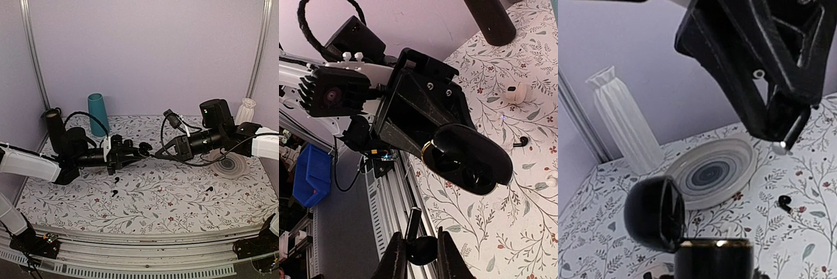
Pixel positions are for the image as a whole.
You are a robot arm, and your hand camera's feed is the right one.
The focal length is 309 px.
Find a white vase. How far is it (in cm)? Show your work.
Pixel: (627, 129)
Edge pixels: (608, 132), (641, 113)
Size in the image = sqrt((641 - 608)^2 + (132 - 113)^2) = 38 px
Actual size ≈ 8.1 cm
Distance = focal length * actual size / size in the image = 309 * 8.1 / 38 = 65.9 cm
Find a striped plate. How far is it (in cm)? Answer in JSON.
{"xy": [713, 172], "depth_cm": 55.6}
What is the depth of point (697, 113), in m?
0.77
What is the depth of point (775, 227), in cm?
39.8
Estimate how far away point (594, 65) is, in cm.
74.4
